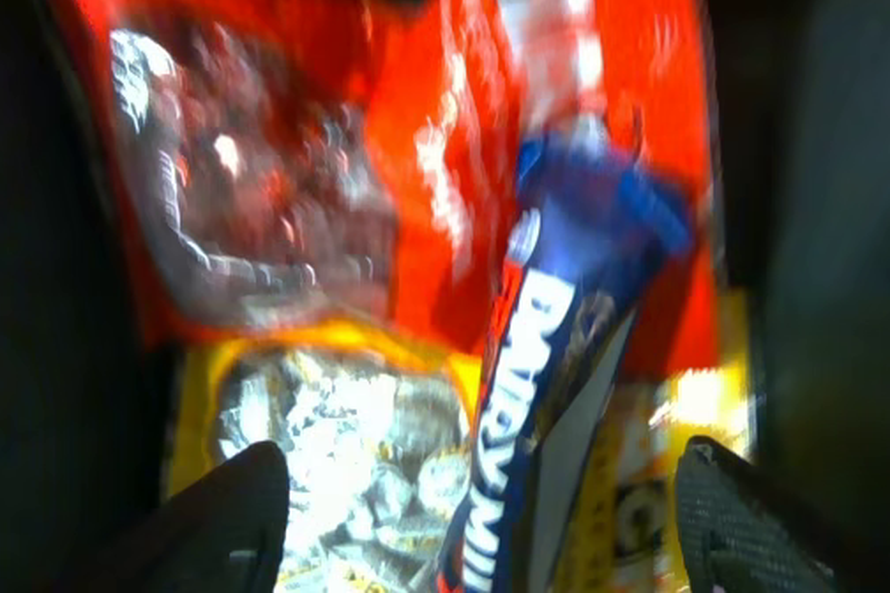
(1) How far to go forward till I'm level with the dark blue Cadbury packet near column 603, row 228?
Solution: approx. 1.0in
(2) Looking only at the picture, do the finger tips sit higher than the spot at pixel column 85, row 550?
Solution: yes
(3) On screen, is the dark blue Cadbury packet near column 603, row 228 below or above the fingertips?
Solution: above
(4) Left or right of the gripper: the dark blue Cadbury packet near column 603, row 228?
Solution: right
